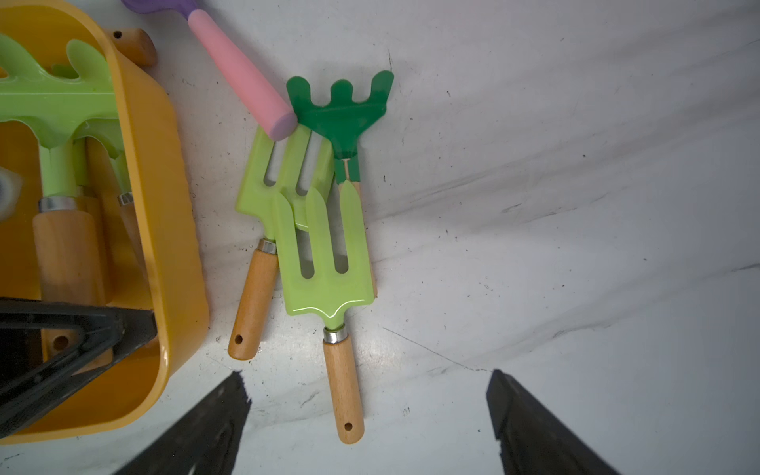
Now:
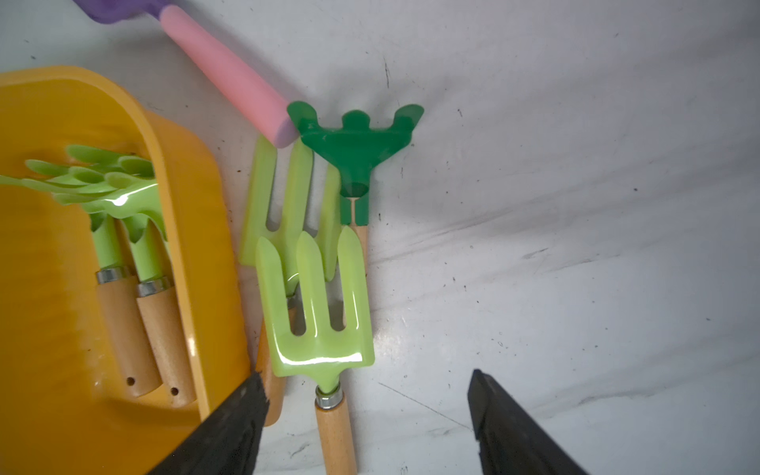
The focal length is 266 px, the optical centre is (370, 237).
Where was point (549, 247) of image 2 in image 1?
[522, 203]
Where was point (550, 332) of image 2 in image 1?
[526, 275]
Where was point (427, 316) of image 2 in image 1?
[425, 264]
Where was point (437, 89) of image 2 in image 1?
[430, 74]
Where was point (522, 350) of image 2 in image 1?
[504, 292]
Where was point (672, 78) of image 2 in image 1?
[603, 72]
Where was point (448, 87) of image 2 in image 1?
[438, 73]
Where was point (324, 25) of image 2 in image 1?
[339, 21]
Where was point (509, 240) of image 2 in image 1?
[490, 197]
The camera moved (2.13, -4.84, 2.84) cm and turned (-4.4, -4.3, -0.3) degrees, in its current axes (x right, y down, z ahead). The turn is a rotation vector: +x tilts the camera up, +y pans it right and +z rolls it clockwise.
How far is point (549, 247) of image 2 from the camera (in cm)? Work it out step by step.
In image 1: (522, 203)
Lens distortion: small
Corrected for the turn = (522, 203) rotated by (4.4, 4.3, 0.3) degrees = (552, 181)
Disparity in y = 181 − 247 = -66 px
Pixels from centre = 181 − 237 = -56 px
Depth = (focal length × move down − pixels from centre × move ahead) ÷ disparity = (266 × (-4.84) − (-56) × 2.84) ÷ (-66) = (-1287.44 − (-159.04)) ÷ (-66) = -1128.4 ÷ (-66) = 17.1 cm
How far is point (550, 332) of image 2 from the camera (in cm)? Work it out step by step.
In image 1: (526, 275)
Lens distortion: small
Corrected for the turn = (526, 275) rotated by (4.4, 4.3, 0.3) degrees = (552, 257)
Disparity in y = 257 − 332 = -75 px
Pixels from centre = 257 − 237 = 20 px
Depth = (focal length × move down − pixels from centre × move ahead) ÷ disparity = (266 × (-4.84) − 20 × 2.84) ÷ (-75) = (-1287.44 − 56.8) ÷ (-75) = -1344.24 ÷ (-75) = 17.9 cm
